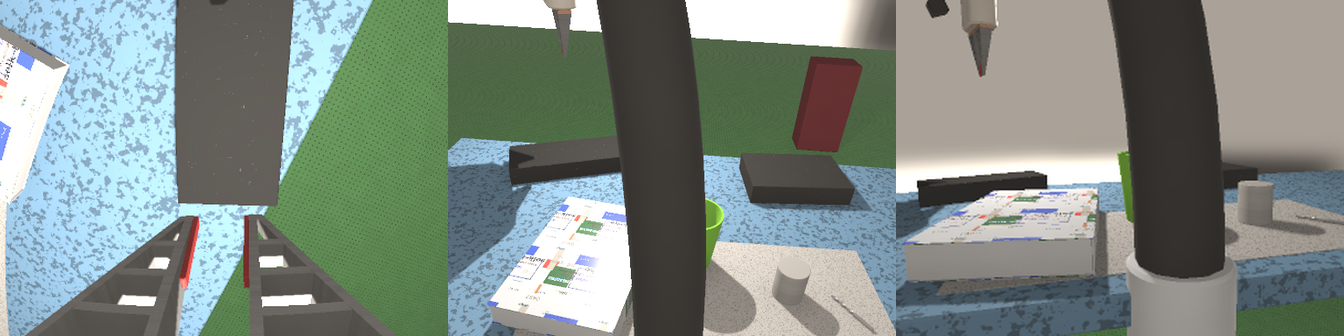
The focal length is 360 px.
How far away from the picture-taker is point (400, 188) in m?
1.17

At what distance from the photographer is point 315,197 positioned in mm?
1192

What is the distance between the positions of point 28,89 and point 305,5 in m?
0.27

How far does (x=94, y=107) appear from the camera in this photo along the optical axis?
34.6cm

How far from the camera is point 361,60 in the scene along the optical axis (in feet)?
3.30

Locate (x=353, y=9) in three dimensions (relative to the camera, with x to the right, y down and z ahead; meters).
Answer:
(0.118, -0.149, 0.299)

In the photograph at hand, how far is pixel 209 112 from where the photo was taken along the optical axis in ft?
1.01

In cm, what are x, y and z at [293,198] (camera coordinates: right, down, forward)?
(23.4, 10.2, 119.6)

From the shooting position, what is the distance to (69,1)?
1.000ft

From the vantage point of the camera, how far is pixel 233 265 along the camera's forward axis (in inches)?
16.36

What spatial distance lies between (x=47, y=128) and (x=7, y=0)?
146 mm

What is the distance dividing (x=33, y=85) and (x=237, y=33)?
0.19 metres

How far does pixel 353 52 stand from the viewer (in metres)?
1.00

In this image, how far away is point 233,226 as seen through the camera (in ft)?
1.29

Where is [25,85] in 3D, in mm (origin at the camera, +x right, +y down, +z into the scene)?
(-189, -77, 302)
